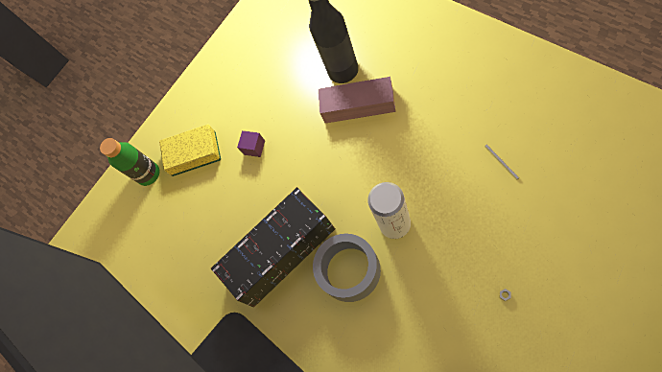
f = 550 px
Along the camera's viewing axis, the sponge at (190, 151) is 40 in out.
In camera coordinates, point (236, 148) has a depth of 41 in.
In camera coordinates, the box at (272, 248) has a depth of 34 in.
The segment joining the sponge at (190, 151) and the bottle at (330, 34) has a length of 13 in.
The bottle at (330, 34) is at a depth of 35 in.
